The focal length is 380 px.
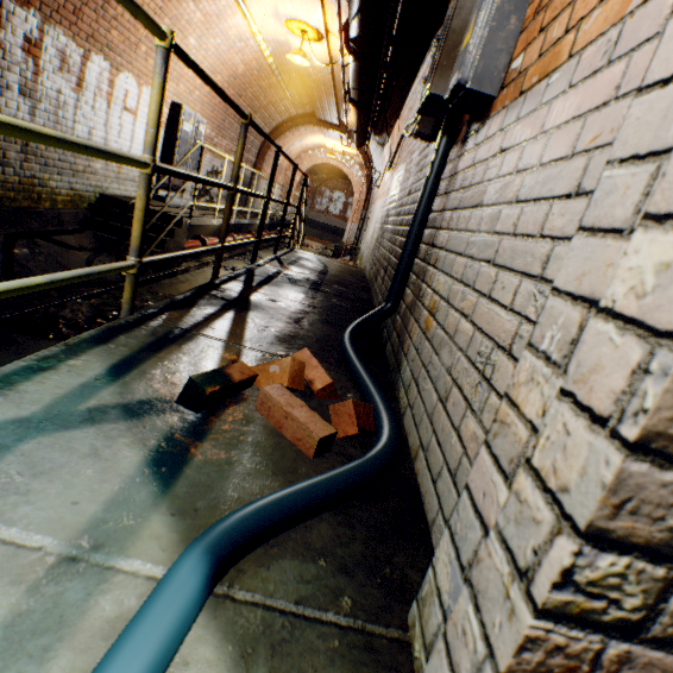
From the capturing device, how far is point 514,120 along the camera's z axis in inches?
50.2

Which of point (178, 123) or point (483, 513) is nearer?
point (483, 513)

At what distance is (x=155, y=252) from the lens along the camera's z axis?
5.77 meters

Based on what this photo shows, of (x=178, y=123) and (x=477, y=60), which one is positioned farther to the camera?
(x=178, y=123)

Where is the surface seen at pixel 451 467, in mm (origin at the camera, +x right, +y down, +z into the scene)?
(315, 360, 1046)

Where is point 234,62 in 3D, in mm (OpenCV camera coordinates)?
(-2227, -6005, 8270)

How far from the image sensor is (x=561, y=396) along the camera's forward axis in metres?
0.42

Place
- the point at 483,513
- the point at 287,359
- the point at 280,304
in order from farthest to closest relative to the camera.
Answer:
the point at 280,304 > the point at 287,359 > the point at 483,513

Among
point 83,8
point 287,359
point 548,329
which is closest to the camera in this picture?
point 548,329

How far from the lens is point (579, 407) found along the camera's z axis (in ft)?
1.28

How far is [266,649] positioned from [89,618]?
1.00 ft

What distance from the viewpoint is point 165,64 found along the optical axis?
1.58 meters

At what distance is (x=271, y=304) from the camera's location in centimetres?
284

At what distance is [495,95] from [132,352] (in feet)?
5.83

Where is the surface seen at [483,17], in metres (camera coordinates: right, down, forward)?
(0.56, -1.21, 1.42)

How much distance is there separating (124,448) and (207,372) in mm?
378

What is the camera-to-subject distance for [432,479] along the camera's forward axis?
45.5 inches

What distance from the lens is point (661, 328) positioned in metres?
0.32

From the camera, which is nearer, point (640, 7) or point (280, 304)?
point (640, 7)

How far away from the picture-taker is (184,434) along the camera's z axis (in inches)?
46.0

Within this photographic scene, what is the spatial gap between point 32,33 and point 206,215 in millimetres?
3794

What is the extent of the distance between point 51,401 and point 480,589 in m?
1.23

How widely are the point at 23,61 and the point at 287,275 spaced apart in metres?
3.90
